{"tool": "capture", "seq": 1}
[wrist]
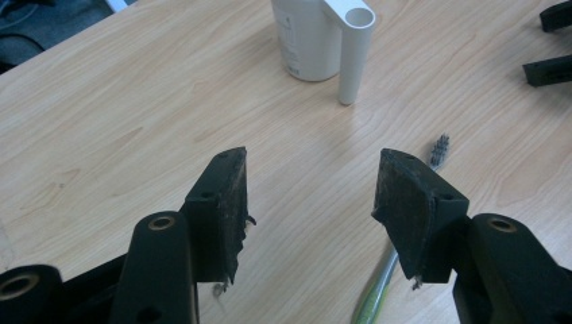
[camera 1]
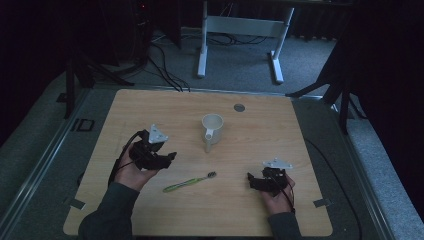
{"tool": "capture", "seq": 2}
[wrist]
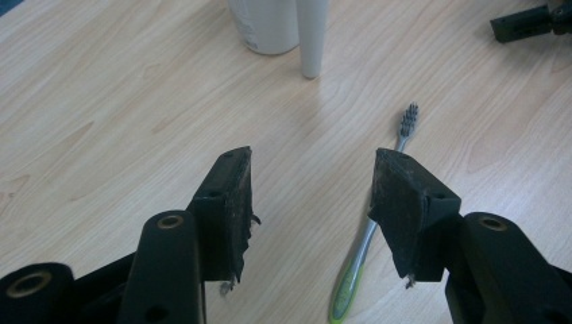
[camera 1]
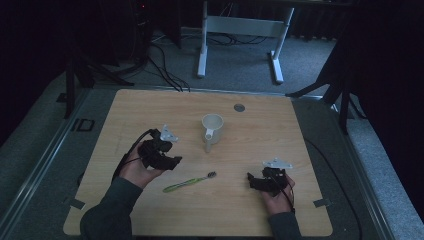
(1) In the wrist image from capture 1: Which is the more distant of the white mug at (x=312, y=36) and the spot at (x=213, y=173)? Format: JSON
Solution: {"estimate": "white mug at (x=312, y=36)"}
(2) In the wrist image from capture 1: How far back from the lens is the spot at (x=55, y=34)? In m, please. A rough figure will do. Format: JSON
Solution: {"estimate_m": 1.35}
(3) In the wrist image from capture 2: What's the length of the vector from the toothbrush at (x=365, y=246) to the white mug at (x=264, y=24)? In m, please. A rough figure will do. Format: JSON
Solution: {"estimate_m": 0.19}
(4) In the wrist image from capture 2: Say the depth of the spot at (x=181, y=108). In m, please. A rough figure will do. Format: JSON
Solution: {"estimate_m": 0.27}
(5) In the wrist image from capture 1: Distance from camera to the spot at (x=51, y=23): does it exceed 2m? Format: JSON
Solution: {"estimate": false}
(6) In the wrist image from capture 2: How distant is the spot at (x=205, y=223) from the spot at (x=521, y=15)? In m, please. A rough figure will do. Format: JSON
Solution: {"estimate_m": 0.31}
